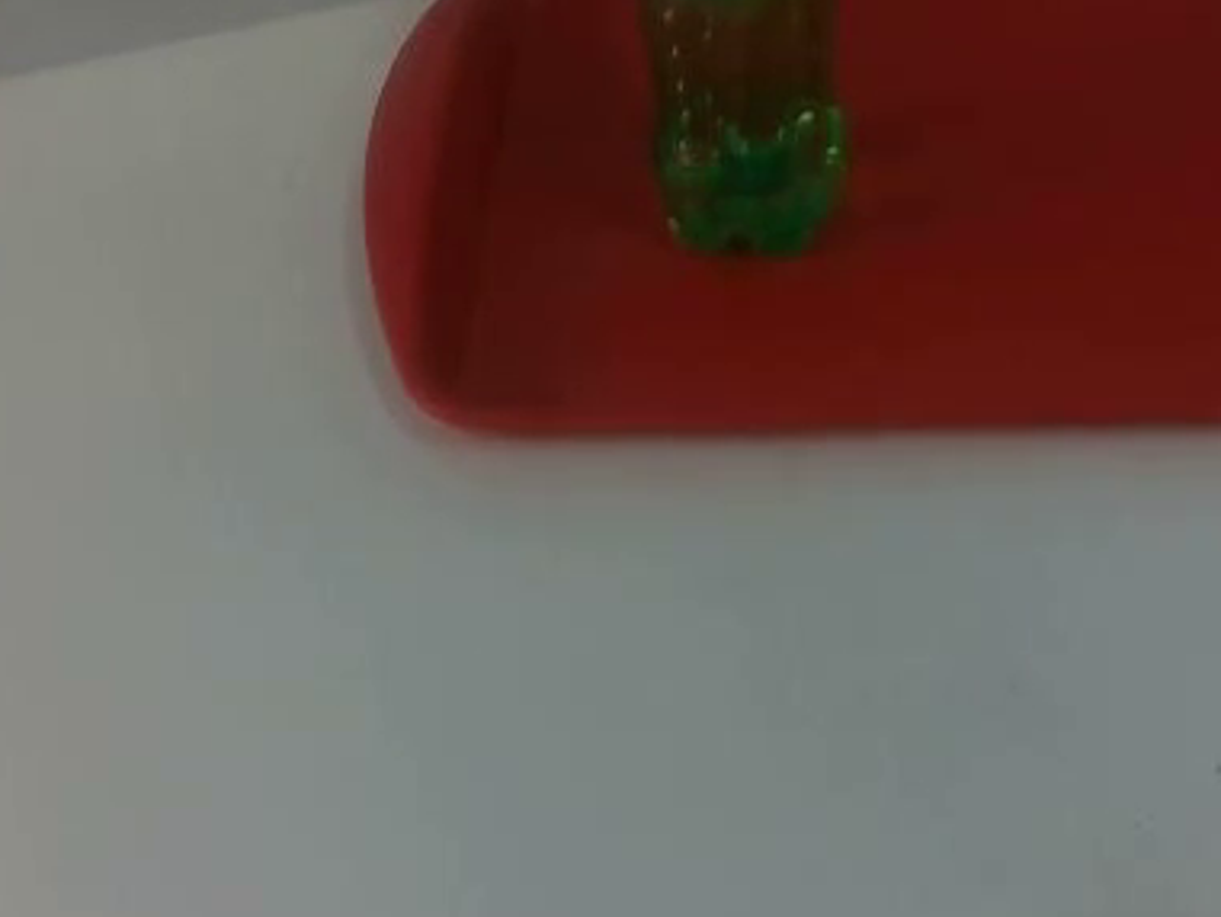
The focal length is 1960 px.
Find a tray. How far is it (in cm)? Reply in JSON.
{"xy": [1187, 299], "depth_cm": 58.6}
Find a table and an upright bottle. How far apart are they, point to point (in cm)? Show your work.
Table: pixel (129, 684), depth ≈ 52.8 cm
Upright bottle: pixel (738, 81), depth ≈ 56.8 cm
Gap in the image plane ≈ 23.9 cm
Depth gap = 56.8 − 52.8 = 4.0 cm
Distance = √(gap in the image plane² + depth gap²) = √(23.9² + 4.0²) = 24.2 cm
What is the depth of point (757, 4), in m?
0.546
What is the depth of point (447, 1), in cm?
67.7
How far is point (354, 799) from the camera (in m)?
0.497
